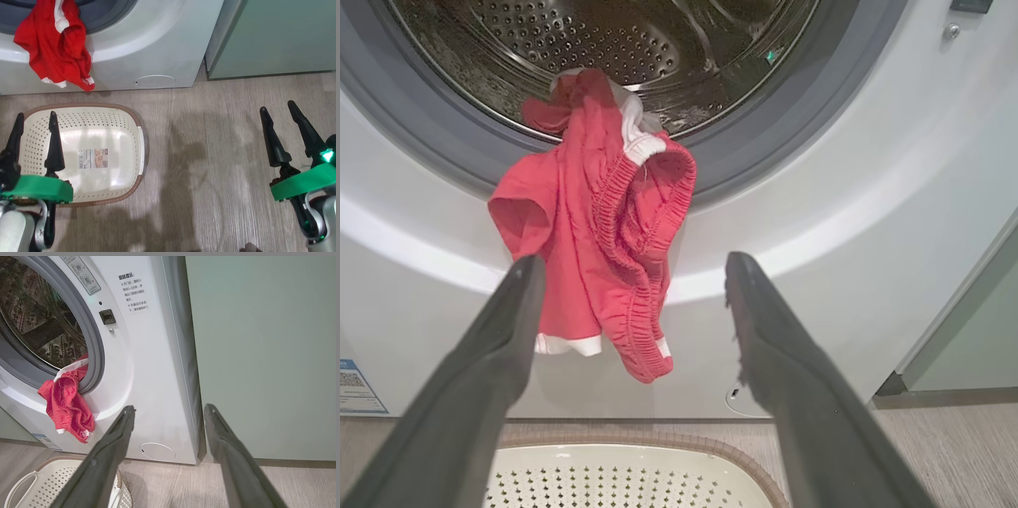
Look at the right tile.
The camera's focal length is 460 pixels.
The depth at the spot at [408, 141] is 27.3 cm.
The depth at the spot at [984, 42] is 26.0 cm.
The depth at the spot at [971, 283] is 42.6 cm.
The depth at the spot at [584, 296] is 31.4 cm.
The depth at the spot at [597, 367] is 45.1 cm.
The depth at the spot at [870, 307] is 41.0 cm.
Looking through the camera, the spot at [529, 412] is about 50.9 cm away.
